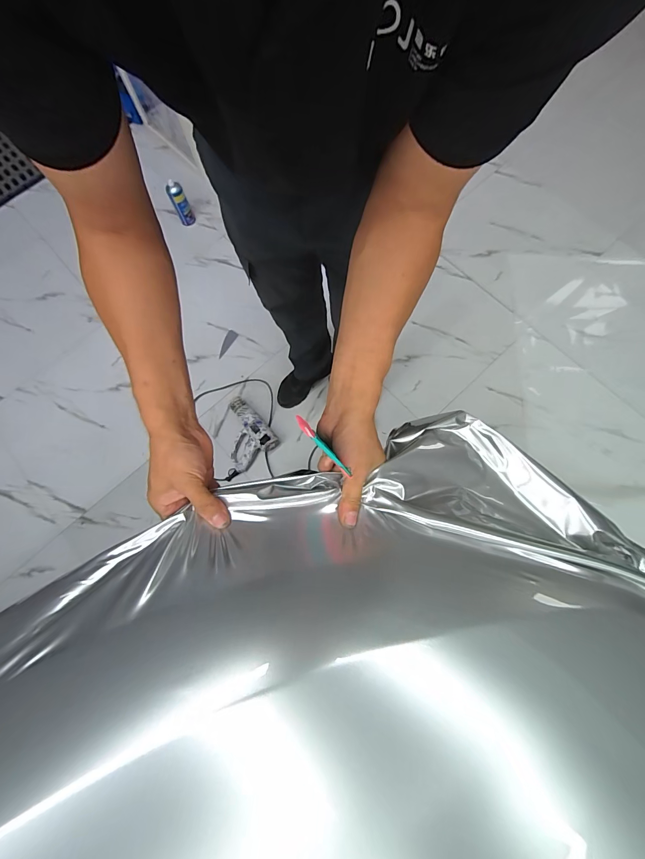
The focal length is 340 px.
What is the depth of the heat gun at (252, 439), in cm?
122.3
